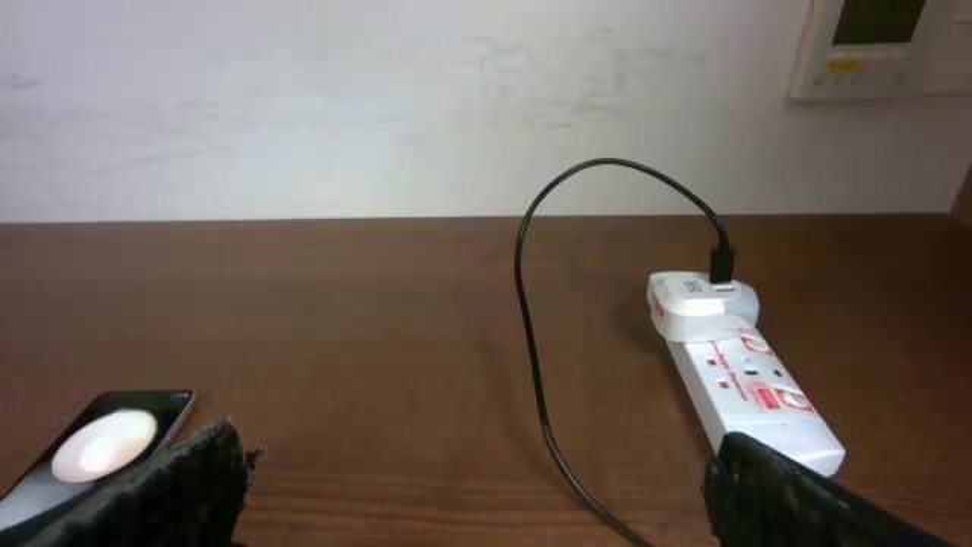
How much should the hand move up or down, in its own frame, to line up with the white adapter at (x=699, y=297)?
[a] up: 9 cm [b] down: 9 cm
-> b
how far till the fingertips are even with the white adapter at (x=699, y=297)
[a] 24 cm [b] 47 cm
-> a
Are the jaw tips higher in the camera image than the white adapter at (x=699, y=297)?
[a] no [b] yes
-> a
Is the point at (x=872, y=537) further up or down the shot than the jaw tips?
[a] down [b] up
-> a
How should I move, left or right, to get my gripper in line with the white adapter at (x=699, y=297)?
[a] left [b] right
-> b
